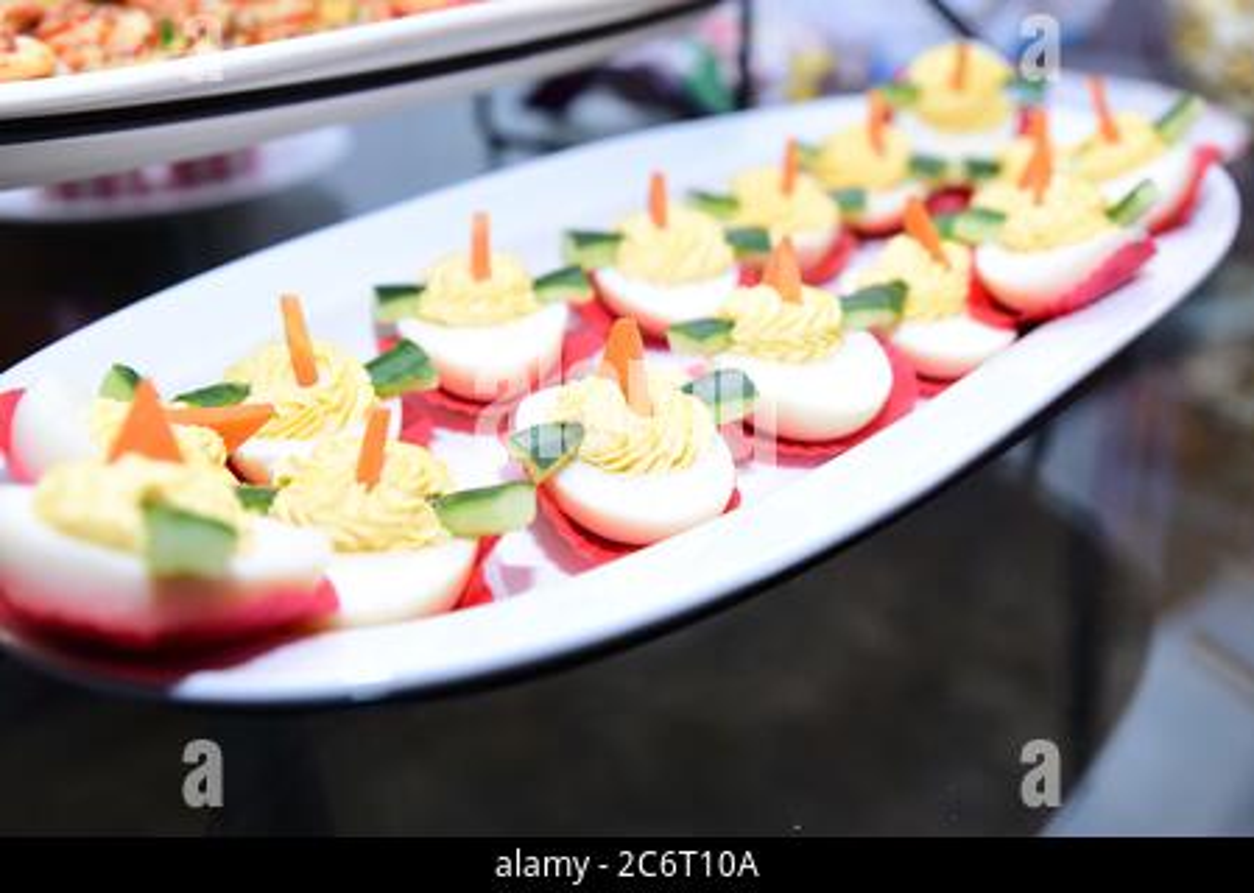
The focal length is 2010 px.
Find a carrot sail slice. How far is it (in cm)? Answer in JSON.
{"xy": [227, 419], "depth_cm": 49.6}
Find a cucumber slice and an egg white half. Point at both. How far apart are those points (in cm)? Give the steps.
Cucumber slice: at (487, 509), depth ≈ 47.2 cm
Egg white half: at (638, 492), depth ≈ 49.6 cm
Difference across the image ≈ 3.6 cm
Depth difference = 49.6 - 47.2 = 2.4 cm
Total distance = √(difference across the image² + depth difference²) = √(3.6² + 2.4²) = 4.3 cm
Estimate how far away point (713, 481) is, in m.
0.50
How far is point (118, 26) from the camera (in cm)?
57.0
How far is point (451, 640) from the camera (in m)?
0.43
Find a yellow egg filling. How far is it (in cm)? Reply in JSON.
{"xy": [127, 495], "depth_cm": 41.6}
